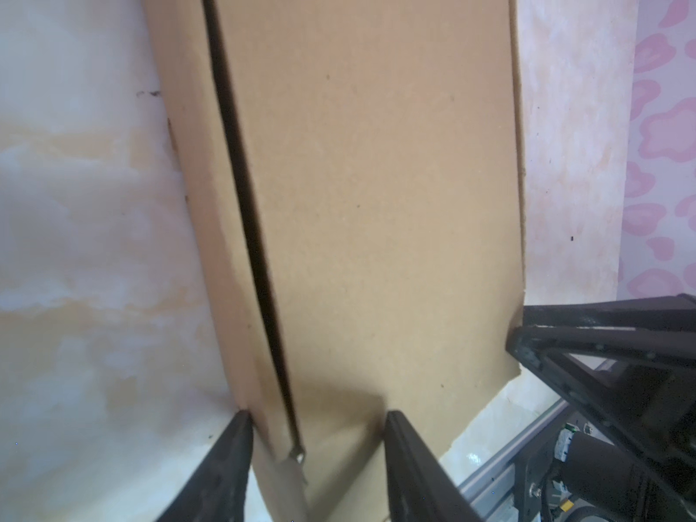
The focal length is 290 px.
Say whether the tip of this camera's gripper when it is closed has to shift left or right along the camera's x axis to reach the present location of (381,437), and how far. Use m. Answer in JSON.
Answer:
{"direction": "right", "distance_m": 0.022}

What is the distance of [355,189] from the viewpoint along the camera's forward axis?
3.44 inches

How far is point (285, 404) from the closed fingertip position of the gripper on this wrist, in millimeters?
22

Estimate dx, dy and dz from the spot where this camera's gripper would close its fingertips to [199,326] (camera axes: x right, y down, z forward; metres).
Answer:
(-0.048, -0.027, 0.016)

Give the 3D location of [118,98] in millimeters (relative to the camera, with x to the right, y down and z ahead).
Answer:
(-76, -50, 89)

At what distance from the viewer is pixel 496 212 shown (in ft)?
0.470

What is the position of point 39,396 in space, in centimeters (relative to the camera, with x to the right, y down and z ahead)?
(-9.5, 3.9, 8.0)

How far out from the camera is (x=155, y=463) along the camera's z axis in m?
0.102

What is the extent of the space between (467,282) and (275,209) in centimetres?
9.2

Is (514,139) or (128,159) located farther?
(514,139)

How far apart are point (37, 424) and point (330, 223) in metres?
0.107

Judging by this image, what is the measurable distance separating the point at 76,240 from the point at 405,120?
0.113m

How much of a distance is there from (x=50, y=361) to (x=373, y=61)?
132mm

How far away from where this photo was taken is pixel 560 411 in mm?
370

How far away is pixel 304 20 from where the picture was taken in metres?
0.075

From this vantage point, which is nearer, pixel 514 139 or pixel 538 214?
pixel 514 139

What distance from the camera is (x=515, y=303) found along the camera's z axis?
162 millimetres

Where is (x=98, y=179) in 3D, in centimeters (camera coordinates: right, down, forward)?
(-8.1, -2.5, 8.7)

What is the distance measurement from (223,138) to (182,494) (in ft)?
0.245

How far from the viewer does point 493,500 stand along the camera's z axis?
28.8 cm

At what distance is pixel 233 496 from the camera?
0.237ft

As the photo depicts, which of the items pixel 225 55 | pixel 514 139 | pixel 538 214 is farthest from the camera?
pixel 538 214

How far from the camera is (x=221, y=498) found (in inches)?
2.43

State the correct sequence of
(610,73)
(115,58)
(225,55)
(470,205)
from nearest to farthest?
1. (225,55)
2. (115,58)
3. (470,205)
4. (610,73)

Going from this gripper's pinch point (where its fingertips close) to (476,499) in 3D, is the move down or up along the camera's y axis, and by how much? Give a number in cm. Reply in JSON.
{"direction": "down", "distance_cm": 14.2}

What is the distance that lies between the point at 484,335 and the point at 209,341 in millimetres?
122

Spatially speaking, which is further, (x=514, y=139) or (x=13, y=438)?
(x=514, y=139)
